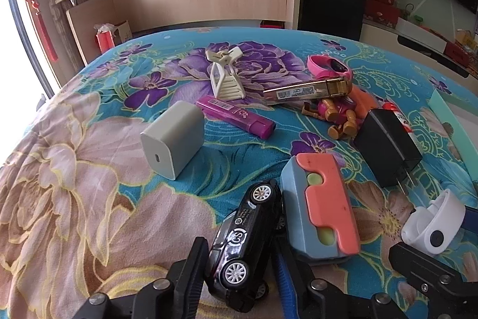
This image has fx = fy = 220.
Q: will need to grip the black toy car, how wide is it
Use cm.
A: About 2.9 cm across.
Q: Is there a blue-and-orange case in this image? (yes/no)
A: yes
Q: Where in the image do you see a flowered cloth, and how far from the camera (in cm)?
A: [66, 205], 14.4 cm
